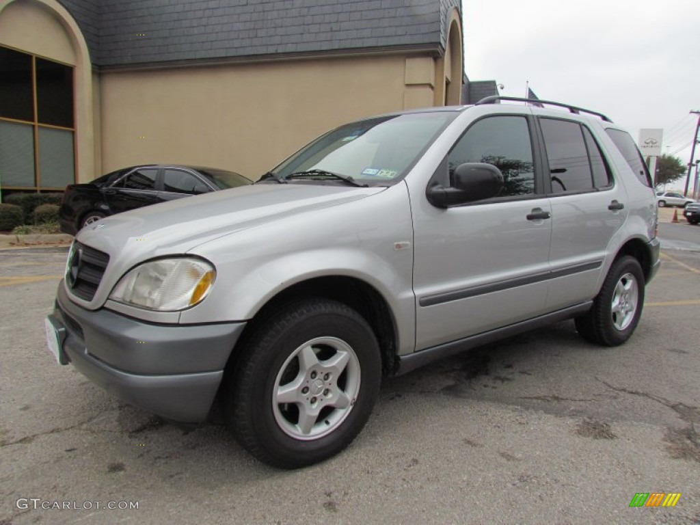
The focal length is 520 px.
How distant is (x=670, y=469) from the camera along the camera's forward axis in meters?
2.47

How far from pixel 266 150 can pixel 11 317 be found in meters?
8.11

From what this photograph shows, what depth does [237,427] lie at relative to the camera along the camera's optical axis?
87.7 inches

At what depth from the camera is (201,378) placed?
2088mm

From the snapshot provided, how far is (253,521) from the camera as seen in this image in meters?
2.08

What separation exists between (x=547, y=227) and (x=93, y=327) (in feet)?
8.99

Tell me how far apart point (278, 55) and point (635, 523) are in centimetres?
1118

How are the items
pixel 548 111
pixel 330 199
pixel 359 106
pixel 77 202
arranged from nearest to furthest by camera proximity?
1. pixel 330 199
2. pixel 548 111
3. pixel 77 202
4. pixel 359 106

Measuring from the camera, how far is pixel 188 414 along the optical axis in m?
2.13

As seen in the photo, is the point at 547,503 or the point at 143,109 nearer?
the point at 547,503

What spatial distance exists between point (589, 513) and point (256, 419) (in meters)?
1.45

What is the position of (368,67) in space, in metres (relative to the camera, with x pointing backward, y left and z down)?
(-10.86, -0.40, -4.11)

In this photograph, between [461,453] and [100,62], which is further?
[100,62]

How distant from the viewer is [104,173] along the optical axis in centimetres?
1348

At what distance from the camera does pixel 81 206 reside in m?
8.95

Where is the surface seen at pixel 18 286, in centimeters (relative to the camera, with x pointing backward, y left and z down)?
(-585, 377, 28)

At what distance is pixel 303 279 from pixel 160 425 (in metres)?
1.30

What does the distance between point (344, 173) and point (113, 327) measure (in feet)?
5.15

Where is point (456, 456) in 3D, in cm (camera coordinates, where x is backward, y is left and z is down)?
(-257, -53, 97)

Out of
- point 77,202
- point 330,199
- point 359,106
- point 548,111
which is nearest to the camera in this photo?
point 330,199

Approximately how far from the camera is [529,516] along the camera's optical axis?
2.12 m

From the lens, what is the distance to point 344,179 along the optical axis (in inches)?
116

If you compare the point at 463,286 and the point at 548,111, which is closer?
the point at 463,286
